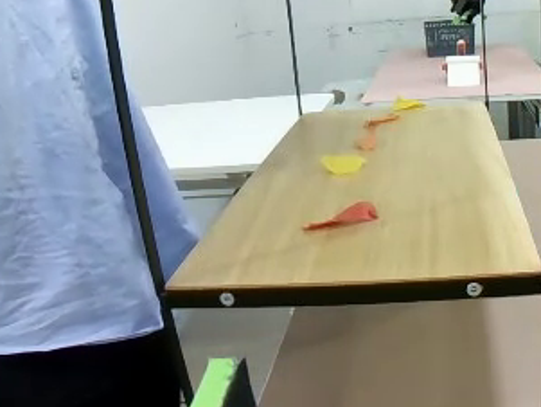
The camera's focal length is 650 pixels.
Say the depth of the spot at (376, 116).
648 millimeters
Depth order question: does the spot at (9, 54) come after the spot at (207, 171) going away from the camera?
no
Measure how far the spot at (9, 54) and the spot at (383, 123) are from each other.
345 millimeters
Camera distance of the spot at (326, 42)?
3560 millimeters
